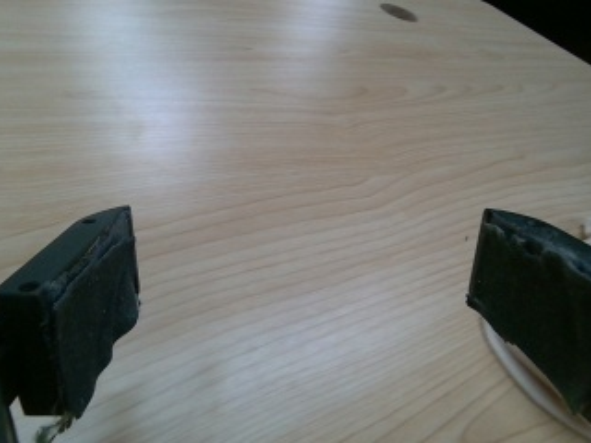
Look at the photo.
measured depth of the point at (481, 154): 30 cm.
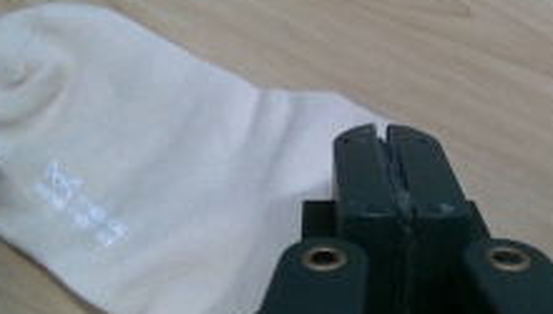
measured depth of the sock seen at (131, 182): 17 cm.
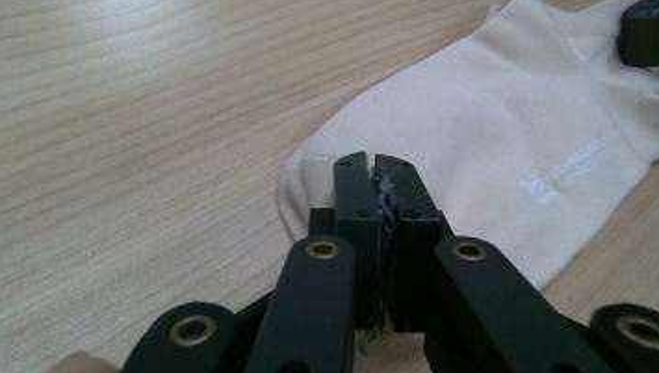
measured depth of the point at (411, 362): 11 cm.
